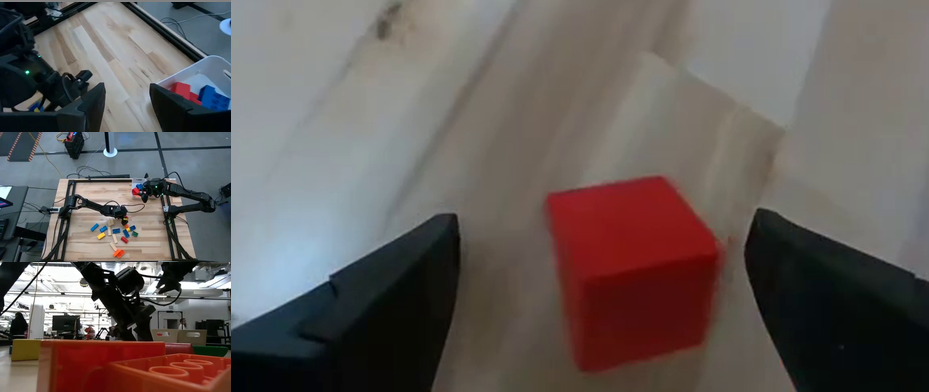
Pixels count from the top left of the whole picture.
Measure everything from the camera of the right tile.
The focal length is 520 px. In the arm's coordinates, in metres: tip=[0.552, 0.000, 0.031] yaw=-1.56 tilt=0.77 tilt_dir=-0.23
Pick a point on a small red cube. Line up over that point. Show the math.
Small red cube: pixel (632, 268)
Where the gripper would land: (600, 240)
Gap right in the picture ≈ 0.001 m
Gap up in the picture ≈ -0.008 m
Picture right, in the arm's axes = (cos(yaw), sin(yaw)) = (cos(-1.56), sin(-1.56)) = (0.011, -1.000)
Picture up, in the arm's axes = (-sin(yaw), cos(yaw)) = (1.000, 0.011)
Move = gap right * picture right + gap up * picture up = 0.001 * (0.011, -1.000) + (-0.008) * (1.000, 0.011) = (-0.008, -0.001) m
Goal = tip + move = (0.552, 0.000) + (-0.008, -0.001) = (0.544, -0.001) m
Distance to move = sqrt((-0.008)^2 + (-0.001)^2) = 0.008 m
Already lined up (within 0.02 m)? 0.008 < 0.02, so yes
